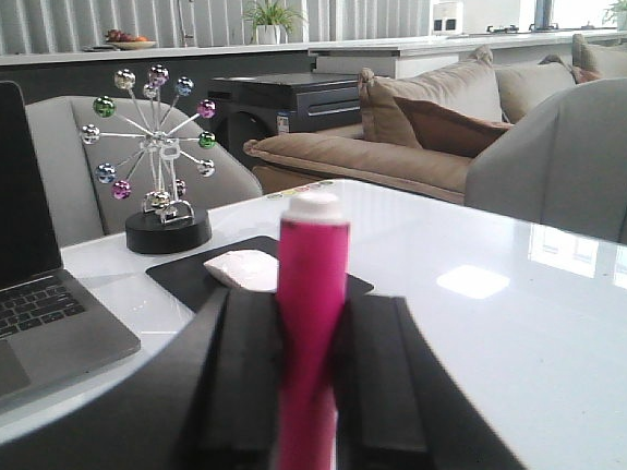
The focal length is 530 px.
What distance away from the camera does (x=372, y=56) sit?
219.1 cm

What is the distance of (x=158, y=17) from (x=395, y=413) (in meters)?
3.926

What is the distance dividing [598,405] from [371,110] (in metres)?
1.429

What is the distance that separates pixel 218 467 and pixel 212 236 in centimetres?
63.5

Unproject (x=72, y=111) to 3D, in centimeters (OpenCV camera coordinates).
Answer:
(-39.3, -20.1, 86.9)

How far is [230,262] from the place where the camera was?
0.550m

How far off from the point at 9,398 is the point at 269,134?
1617 mm

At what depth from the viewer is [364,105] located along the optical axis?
1720mm

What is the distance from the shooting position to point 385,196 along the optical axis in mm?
836

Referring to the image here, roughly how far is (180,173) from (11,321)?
450 mm

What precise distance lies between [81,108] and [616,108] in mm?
894

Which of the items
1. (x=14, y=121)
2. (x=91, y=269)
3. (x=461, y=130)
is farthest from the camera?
(x=461, y=130)

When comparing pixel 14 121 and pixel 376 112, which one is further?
pixel 376 112

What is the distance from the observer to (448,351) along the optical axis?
0.439m

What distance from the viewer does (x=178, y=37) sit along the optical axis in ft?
11.978

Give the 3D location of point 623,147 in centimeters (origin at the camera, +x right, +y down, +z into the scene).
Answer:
(51.9, -14.7, 90.1)

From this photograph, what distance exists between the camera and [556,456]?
0.334 m

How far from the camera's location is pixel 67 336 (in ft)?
1.495

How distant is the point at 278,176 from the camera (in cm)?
163.5

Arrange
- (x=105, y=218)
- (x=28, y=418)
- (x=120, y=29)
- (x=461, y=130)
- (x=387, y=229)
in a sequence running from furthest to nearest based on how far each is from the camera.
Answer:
(x=120, y=29)
(x=461, y=130)
(x=105, y=218)
(x=387, y=229)
(x=28, y=418)

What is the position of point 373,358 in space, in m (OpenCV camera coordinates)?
(0.010, 0.020, 0.090)

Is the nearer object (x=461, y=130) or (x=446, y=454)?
(x=446, y=454)
